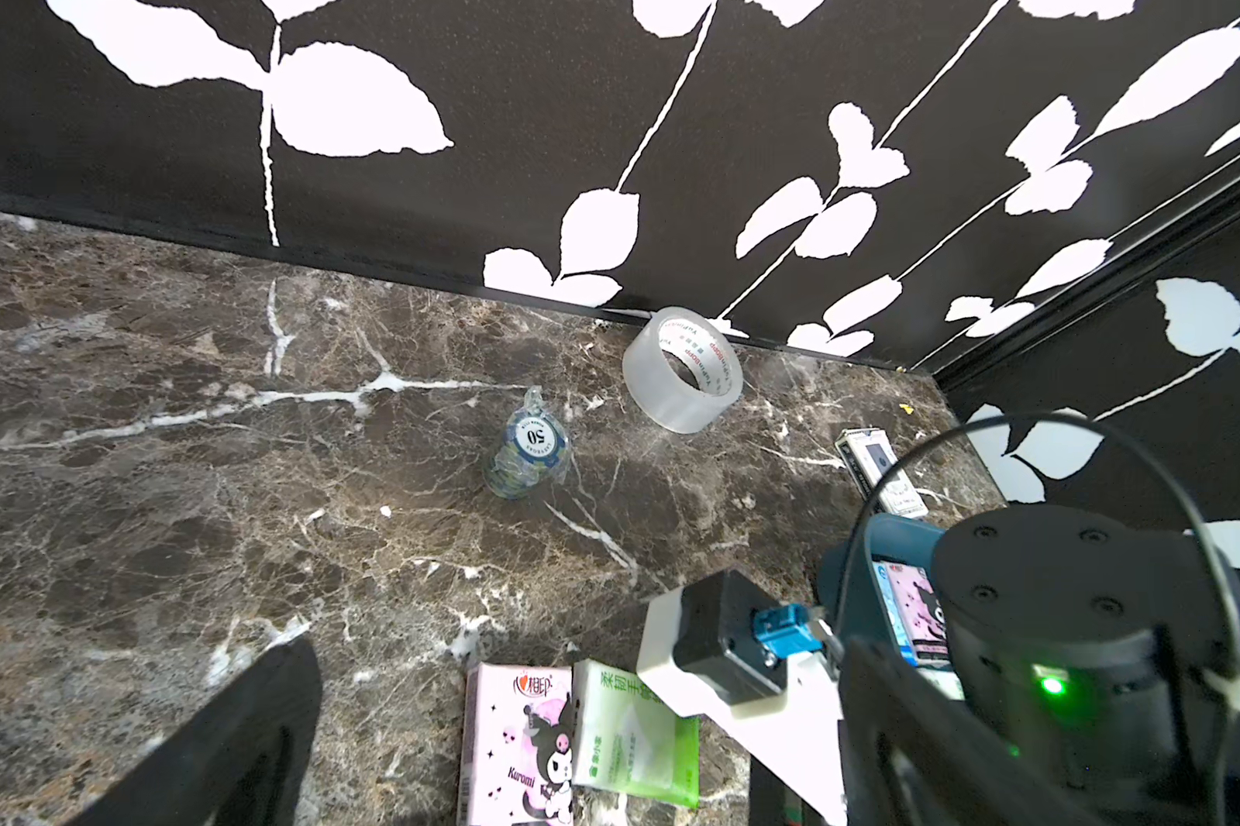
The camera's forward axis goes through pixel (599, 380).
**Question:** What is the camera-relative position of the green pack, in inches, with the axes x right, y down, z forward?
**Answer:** 1.1, 7.3, 10.9

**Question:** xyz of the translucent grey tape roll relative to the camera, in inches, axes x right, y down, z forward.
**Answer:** 2.9, 1.0, 17.2

